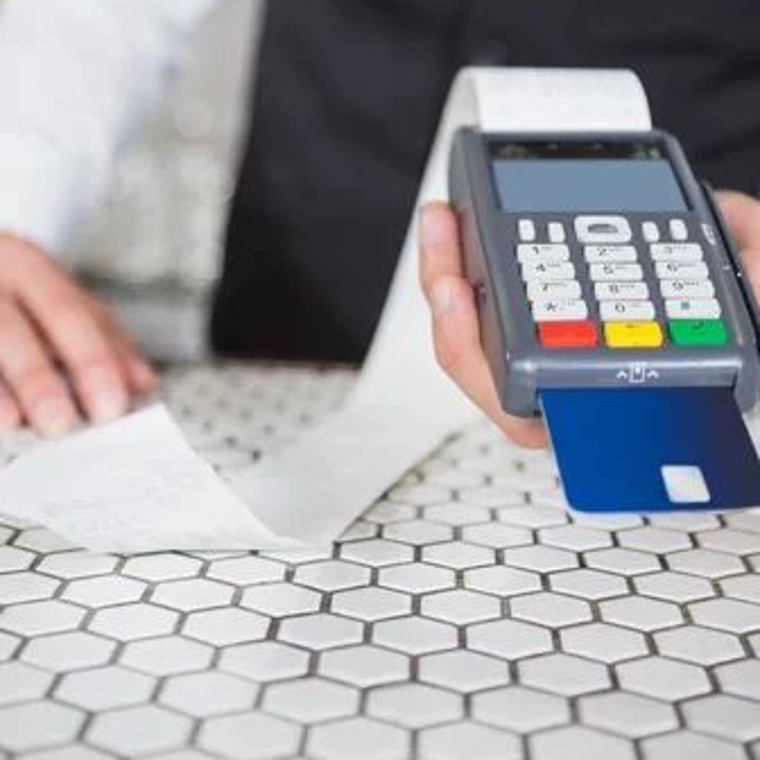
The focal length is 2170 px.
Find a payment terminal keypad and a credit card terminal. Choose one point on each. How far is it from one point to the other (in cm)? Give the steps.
Payment terminal keypad: at (618, 283), depth ≈ 59.7 cm
Credit card terminal: at (600, 268), depth ≈ 60.3 cm
Offset across the image ≈ 0.6 cm
Depth offset = 60.3 − 59.7 = 0.6 cm
Straight-line distance = √(offset across the image² + depth offset²) = √(0.6² + 0.6²) = 0.8 cm
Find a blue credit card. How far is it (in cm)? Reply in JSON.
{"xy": [654, 451], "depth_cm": 56.1}
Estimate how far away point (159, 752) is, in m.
0.47
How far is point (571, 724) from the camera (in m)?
0.49
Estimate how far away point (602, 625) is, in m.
0.54
